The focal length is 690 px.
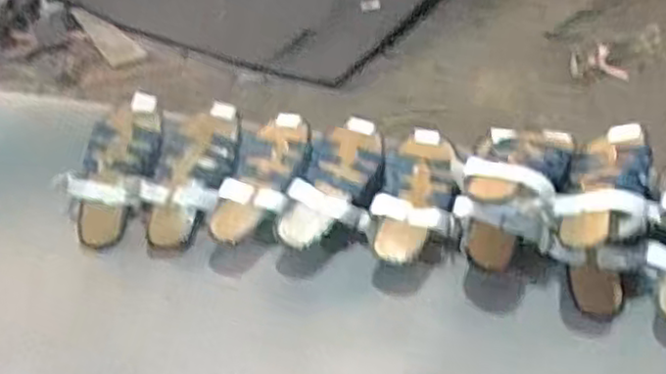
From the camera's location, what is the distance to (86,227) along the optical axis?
0.906m

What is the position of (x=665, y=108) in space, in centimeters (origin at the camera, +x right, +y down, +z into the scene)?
(50.9, -12.1, 105.0)

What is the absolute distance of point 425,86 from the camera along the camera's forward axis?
1.135 metres

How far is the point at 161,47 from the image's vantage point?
4.332 feet

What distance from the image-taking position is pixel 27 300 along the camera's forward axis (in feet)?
2.834

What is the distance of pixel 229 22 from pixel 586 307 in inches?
35.27

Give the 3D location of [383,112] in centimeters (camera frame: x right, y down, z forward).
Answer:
(8.0, -11.9, 108.6)

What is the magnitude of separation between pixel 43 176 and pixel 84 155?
0.063 metres

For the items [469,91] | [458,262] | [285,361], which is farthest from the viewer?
[469,91]

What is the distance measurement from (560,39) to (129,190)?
2.528 feet

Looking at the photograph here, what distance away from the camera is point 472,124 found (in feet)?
3.486

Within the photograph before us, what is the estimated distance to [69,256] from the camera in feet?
2.938

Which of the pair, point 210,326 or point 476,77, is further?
point 476,77

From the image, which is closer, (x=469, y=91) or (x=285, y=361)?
(x=285, y=361)

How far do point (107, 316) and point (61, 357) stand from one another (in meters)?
0.069

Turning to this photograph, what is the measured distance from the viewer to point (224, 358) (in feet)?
2.502

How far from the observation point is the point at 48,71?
124.7cm

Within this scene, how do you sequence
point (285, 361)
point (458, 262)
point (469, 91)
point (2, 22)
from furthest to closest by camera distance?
point (2, 22) > point (469, 91) > point (458, 262) > point (285, 361)

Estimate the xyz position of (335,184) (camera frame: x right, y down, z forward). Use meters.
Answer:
(0.003, -0.003, 0.879)

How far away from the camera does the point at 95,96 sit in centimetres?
118.0

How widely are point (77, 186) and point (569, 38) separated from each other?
84.5cm

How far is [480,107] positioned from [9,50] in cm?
89.8

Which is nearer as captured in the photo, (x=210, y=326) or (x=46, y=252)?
(x=210, y=326)
